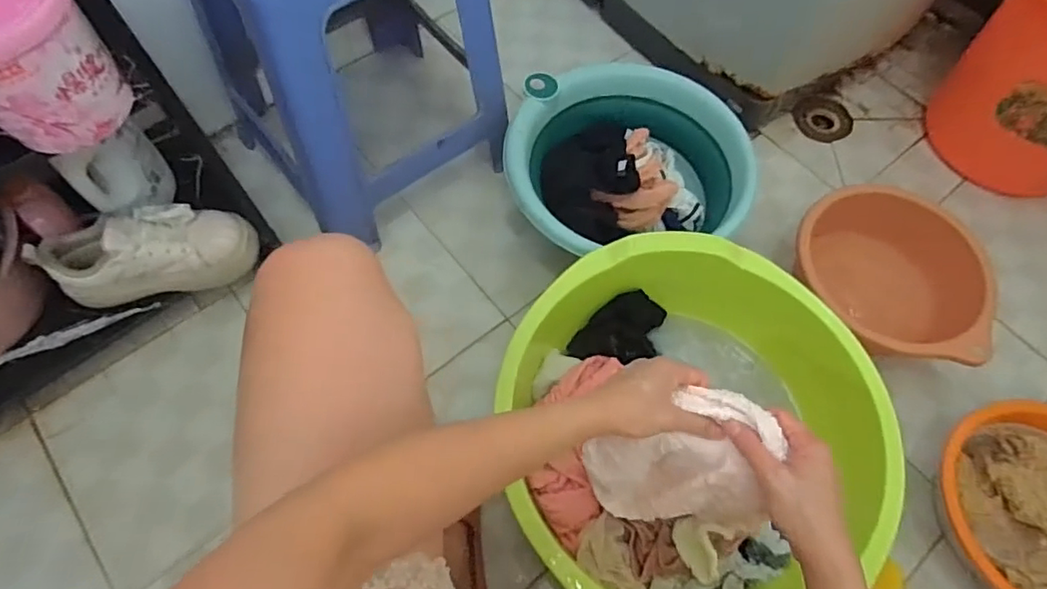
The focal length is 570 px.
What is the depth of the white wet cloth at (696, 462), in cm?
53.3
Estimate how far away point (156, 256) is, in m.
0.716
